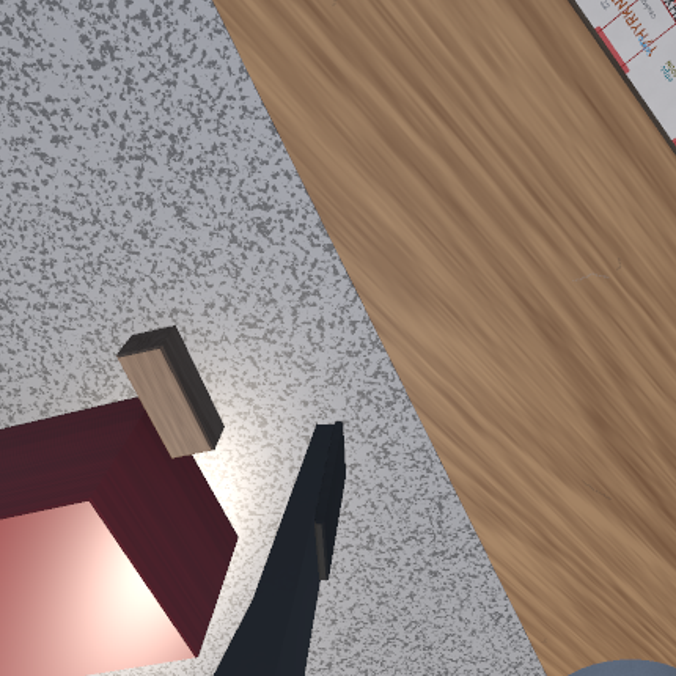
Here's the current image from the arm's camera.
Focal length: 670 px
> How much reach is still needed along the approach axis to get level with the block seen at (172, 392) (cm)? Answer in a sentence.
The remaining forward travel before the fingers are even with the block seen at (172, 392) is 11.4 cm.
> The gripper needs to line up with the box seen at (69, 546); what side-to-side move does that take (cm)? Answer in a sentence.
I need to move sideways to line up with the box seen at (69, 546), and the move is 14.4 cm left.
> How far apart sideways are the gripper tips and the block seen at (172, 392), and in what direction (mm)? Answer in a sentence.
The left/right displacement of the block seen at (172, 392) relative to the tool tip is 118 mm left.
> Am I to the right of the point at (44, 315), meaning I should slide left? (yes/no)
yes
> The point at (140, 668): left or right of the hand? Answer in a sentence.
The lateral correction needed for the point at (140, 668) is to the left.
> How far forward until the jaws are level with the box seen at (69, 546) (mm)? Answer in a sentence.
To be level with the box seen at (69, 546), the gripper must still advance 68 mm.
